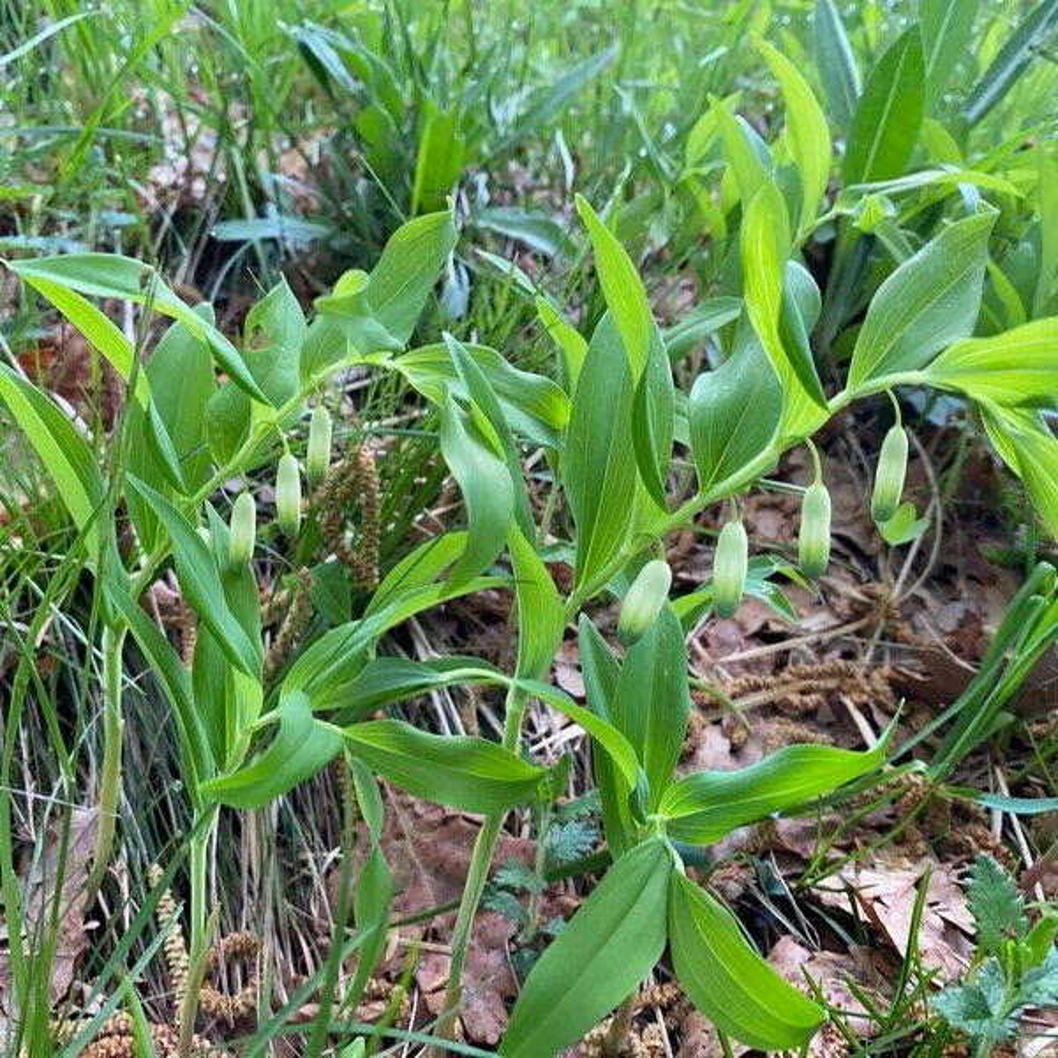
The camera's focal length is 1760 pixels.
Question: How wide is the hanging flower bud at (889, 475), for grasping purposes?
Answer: 0.6 cm.

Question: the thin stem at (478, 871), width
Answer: 0.4 cm.

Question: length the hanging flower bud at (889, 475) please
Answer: 2.0 cm.

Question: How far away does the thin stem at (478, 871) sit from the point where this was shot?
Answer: 37.5 cm.

